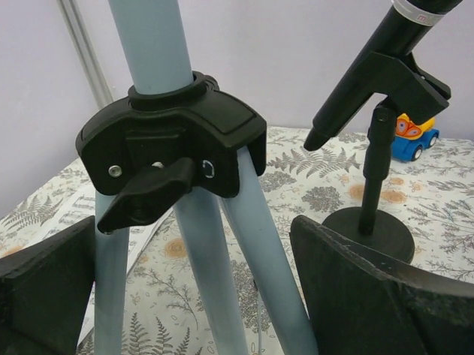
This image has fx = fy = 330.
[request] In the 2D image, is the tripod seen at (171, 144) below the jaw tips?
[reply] no
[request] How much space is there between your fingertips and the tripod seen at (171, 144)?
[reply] about 51mm
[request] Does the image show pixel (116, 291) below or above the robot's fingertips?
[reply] below
